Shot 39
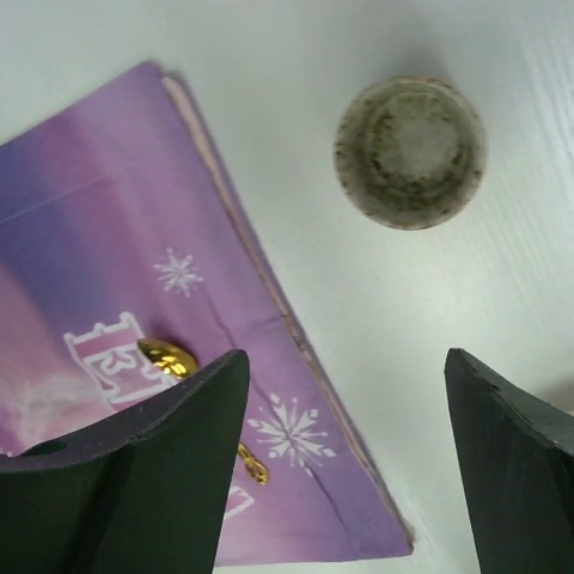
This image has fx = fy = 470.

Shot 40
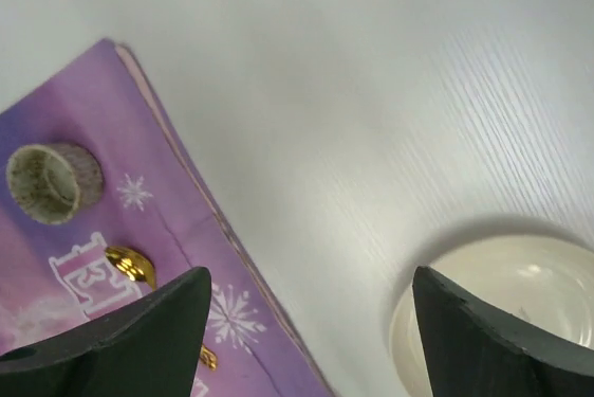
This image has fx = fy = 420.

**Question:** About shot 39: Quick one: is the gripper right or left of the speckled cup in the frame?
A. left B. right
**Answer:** A. left

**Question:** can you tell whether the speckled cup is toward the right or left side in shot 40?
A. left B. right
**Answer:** A. left

